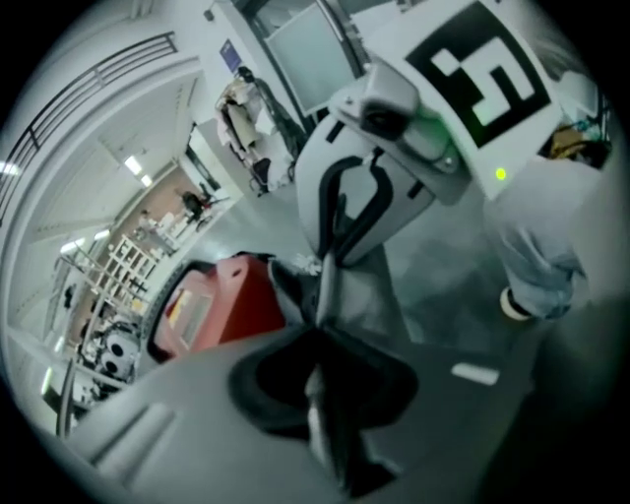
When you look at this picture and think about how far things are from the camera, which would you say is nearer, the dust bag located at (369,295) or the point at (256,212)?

the dust bag located at (369,295)

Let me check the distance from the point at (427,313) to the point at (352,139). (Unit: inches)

20.7 in

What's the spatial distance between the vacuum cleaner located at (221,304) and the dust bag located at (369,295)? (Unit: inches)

5.5 in

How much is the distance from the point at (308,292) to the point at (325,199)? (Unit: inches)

3.5 in

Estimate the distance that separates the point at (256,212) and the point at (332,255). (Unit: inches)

63.4 in

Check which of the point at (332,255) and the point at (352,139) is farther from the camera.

the point at (332,255)

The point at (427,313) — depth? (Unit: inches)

15.3 in

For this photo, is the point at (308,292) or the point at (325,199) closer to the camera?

the point at (325,199)

